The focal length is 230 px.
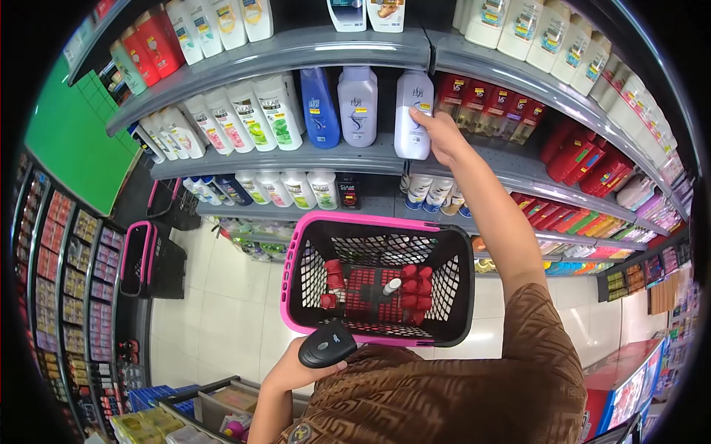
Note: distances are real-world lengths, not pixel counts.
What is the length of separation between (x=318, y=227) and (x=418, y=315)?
0.49 m

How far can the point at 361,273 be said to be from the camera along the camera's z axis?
3.576 ft

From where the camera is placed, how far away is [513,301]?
273mm

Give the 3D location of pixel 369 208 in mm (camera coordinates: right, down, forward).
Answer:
(36, -96, 831)

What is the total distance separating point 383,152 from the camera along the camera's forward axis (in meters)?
0.51

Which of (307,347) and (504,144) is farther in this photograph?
(504,144)

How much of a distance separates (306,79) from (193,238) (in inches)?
75.60

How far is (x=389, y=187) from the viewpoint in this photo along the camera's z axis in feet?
2.76

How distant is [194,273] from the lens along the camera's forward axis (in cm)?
153.8

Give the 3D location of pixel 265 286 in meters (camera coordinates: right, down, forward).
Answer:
(-0.681, 0.379, 1.526)

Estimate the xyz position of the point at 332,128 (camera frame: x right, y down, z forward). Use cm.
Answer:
(-5.9, -23.5, 46.3)

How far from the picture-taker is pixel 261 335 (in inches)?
55.83

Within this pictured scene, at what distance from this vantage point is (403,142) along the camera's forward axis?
41.8 cm

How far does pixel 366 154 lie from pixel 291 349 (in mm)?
436

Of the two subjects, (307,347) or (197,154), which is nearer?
(307,347)

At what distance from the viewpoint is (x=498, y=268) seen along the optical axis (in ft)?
1.16

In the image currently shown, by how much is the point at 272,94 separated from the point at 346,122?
17.1cm

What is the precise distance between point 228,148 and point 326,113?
30.1cm

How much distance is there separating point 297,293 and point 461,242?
0.56m

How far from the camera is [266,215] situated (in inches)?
37.30
